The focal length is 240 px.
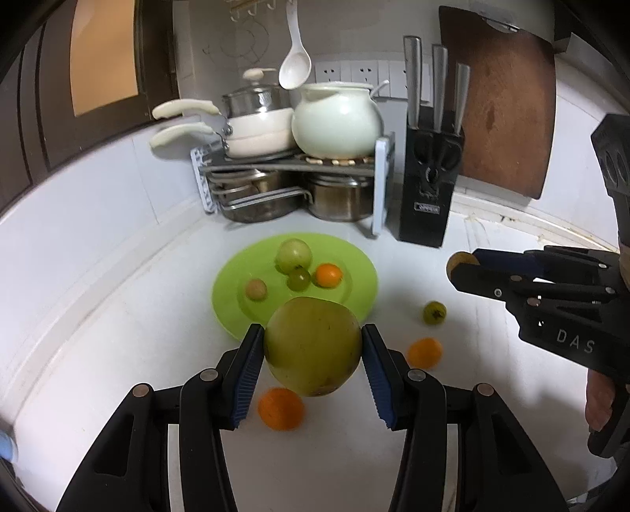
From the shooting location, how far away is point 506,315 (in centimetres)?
25.5

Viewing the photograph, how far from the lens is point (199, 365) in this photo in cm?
24.1

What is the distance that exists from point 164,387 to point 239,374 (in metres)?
0.224

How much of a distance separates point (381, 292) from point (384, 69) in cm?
45.6

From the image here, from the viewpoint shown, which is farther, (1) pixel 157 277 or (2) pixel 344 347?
(1) pixel 157 277

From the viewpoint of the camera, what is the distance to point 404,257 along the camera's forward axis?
0.369 metres

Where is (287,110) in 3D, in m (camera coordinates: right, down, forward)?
(-0.048, -0.304, 0.400)

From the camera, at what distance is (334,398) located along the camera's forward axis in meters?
0.209

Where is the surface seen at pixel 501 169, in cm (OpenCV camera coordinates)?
(39.6, -20.4, 36.4)

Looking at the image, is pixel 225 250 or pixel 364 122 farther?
pixel 225 250

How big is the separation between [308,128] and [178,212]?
1.114ft

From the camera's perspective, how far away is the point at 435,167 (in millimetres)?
300

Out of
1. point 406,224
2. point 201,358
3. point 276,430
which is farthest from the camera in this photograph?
point 406,224

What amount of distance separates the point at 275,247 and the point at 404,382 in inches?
13.27

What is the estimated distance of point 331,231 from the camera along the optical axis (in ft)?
1.464

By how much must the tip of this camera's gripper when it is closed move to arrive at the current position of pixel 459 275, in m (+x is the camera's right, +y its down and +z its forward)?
(0.092, -0.030, 0.002)

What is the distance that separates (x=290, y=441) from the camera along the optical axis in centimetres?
17.6

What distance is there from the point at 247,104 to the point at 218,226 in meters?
0.266

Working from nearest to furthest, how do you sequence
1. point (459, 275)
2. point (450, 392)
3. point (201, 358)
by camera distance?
point (450, 392), point (459, 275), point (201, 358)

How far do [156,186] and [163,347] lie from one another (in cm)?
33.7

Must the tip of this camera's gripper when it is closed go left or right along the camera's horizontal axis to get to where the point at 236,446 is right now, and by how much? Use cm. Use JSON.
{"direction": "left", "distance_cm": 7.0}

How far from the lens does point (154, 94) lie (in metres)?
0.362

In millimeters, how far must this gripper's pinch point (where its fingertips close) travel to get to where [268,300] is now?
189

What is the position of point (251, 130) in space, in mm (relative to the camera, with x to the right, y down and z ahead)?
(-113, -254, 389)

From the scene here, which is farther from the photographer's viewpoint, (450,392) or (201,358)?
(201,358)

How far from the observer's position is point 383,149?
0.987 ft

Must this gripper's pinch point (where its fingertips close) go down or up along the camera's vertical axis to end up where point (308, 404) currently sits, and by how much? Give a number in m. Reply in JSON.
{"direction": "down", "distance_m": 0.096}
